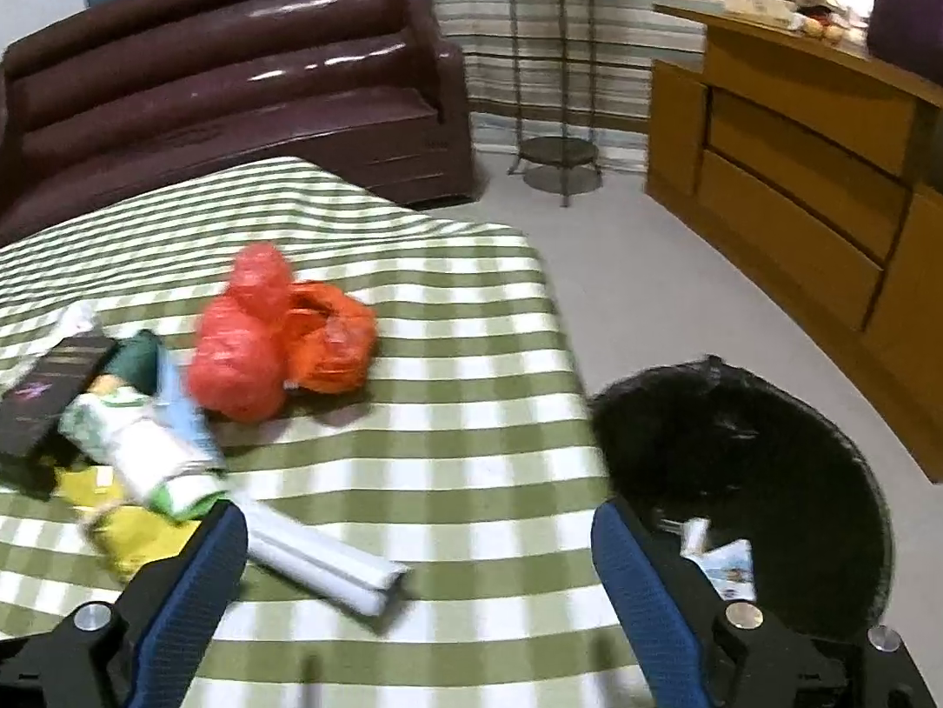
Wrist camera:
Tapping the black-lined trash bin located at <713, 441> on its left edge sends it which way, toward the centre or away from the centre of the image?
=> away from the centre
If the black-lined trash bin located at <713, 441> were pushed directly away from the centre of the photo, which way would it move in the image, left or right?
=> right
